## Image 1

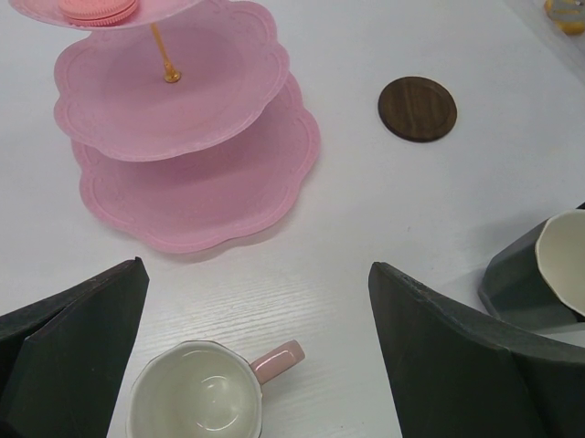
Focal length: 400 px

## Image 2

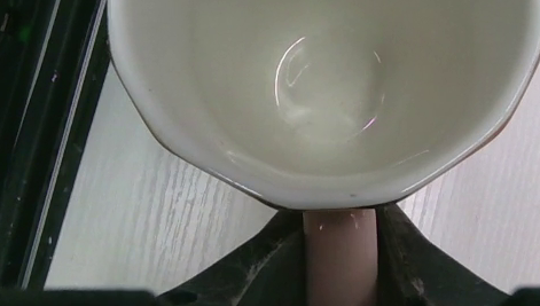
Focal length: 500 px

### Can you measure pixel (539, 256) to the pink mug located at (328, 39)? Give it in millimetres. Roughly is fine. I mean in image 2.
It's about 128 millimeters.

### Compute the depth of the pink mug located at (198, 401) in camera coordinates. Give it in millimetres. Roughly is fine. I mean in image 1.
Roughly 317 millimeters from the viewpoint.

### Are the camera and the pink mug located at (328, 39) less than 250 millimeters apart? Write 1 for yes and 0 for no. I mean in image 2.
1

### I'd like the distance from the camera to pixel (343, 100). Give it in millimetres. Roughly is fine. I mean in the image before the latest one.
470 millimeters.

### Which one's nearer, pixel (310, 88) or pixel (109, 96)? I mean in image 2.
Closer: pixel (310, 88)

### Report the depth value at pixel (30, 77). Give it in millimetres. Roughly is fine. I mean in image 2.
Around 205 millimeters.

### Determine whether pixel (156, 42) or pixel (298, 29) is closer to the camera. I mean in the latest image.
The closer one is pixel (156, 42).

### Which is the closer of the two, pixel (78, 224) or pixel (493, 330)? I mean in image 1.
The nearer one is pixel (493, 330).

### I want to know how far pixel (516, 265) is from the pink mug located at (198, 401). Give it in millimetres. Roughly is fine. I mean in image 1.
About 275 millimeters.

